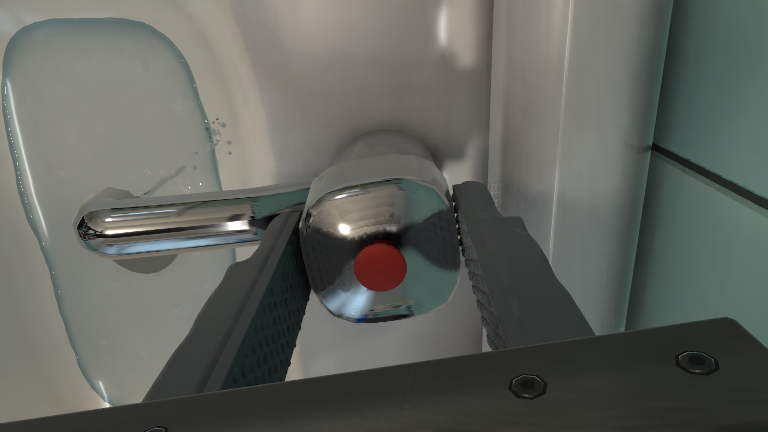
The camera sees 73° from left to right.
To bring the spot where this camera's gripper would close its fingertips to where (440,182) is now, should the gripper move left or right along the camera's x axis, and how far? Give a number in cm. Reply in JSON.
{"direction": "right", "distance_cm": 1.9}

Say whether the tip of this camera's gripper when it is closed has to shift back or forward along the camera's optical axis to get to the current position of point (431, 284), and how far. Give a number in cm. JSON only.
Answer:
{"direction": "back", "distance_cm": 2.5}

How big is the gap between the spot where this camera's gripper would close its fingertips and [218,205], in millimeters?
60

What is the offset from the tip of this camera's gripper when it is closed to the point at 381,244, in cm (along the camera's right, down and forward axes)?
(0.0, 0.4, -3.3)

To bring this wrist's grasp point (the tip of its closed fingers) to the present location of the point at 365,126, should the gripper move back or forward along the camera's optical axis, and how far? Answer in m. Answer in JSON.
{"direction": "forward", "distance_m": 0.042}

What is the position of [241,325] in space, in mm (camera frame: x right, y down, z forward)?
(-32, 24, 116)

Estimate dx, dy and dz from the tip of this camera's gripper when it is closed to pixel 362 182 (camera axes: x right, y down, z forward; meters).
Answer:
(-0.006, -0.015, -0.030)

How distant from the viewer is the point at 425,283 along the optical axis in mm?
159

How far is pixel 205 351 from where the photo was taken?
10.7 cm

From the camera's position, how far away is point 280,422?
0.068 metres

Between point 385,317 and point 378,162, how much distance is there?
0.165ft

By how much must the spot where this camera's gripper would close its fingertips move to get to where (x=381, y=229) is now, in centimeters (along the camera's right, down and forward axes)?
(0.0, -0.1, -3.3)

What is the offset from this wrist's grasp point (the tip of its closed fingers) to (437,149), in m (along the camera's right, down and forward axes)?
(0.024, -0.034, 0.046)

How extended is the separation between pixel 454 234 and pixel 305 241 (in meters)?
0.046

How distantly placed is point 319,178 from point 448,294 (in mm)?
57

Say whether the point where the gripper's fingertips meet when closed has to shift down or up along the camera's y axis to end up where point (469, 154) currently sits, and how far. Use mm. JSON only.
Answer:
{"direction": "up", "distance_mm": 32}

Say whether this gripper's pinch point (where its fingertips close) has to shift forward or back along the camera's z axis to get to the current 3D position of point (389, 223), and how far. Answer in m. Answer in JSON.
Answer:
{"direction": "back", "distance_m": 0.034}

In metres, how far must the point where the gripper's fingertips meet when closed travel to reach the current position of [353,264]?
0.032

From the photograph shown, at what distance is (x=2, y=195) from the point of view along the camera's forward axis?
0.367 meters

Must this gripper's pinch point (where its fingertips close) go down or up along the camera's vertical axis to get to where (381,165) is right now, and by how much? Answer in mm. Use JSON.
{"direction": "up", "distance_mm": 21}
